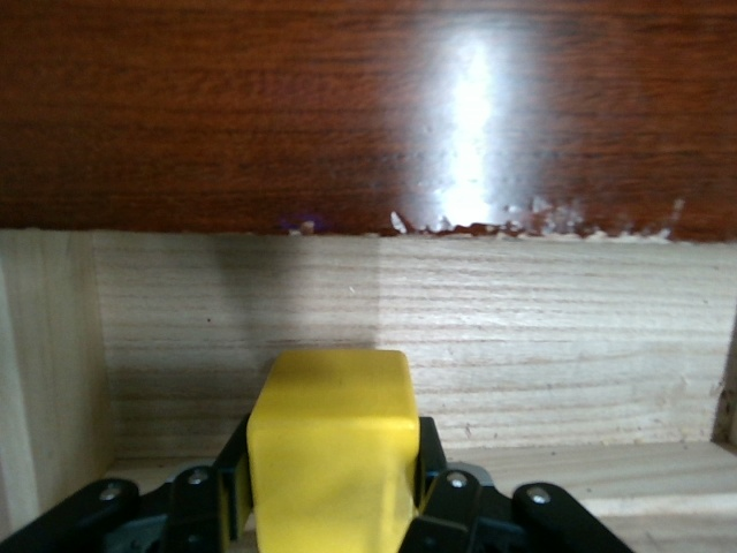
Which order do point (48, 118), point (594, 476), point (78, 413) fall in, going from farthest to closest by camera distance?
point (594, 476) → point (78, 413) → point (48, 118)

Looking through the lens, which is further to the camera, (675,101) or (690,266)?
(690,266)

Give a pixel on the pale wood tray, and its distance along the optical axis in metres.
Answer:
(553, 346), 0.210 metres

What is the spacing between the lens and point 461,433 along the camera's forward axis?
213 mm

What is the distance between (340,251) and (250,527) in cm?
10.7

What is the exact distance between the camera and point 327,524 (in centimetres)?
13.3

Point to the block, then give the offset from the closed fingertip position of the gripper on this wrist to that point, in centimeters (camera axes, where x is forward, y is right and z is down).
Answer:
[334, 444], offset (-3.7, 0.0, -1.3)

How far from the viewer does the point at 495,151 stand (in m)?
0.103

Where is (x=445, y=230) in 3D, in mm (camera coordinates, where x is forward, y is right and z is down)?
(105, 17, -11)

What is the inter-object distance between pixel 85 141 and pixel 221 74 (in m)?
0.033

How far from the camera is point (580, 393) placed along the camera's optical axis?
0.708 ft

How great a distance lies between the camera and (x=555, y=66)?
0.332 feet

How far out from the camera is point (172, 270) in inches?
7.41

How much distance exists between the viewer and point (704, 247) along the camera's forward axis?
21.0cm

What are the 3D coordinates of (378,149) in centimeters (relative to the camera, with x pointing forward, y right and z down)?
(10.1, 0.2, -2.9)

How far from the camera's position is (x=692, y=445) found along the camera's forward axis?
0.733 ft

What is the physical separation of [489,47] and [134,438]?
209 millimetres

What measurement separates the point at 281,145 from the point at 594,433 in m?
0.208

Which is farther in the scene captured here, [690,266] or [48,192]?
[690,266]
